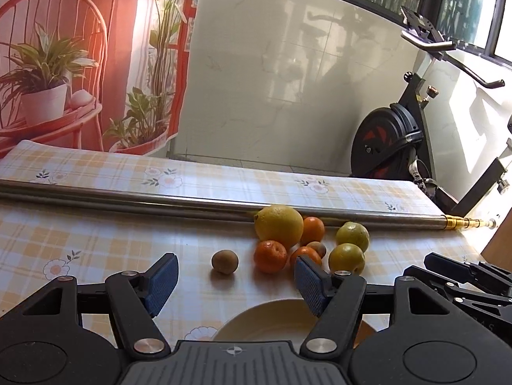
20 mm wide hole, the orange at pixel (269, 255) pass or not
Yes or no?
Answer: no
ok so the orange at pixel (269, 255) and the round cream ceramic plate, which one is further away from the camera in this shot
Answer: the orange
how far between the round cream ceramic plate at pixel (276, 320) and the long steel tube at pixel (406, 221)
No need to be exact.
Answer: 326 mm
